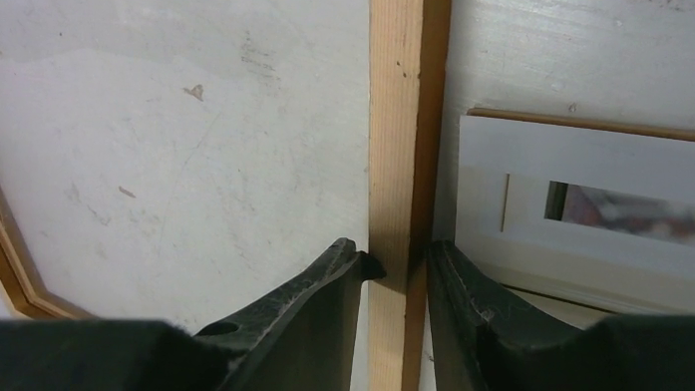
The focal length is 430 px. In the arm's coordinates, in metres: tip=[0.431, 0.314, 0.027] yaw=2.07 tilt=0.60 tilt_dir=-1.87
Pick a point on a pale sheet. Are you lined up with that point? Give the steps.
Pale sheet: pixel (630, 212)
Spot straight below the gripper: (392, 244)
Error right in the picture ≈ 0.069 m
Error up in the picture ≈ 0.026 m
Picture right, in the arm's axes = (cos(yaw), sin(yaw)) = (cos(2.07), sin(2.07)) = (-0.479, 0.878)
Picture up, in the arm's axes = (-sin(yaw), cos(yaw)) = (-0.878, -0.479)
Move = error right * picture right + error up * picture up = 0.069 * (-0.479, 0.878) + 0.026 * (-0.878, -0.479) = (-0.056, 0.048) m
Goal = tip + move = (0.431, 0.314) + (-0.056, 0.048) = (0.375, 0.362) m
Length of the move = sqrt((-0.056)^2 + 0.048^2) = 0.074 m
Lined up (within 0.02 m)? 0.074 >= 0.02, so no
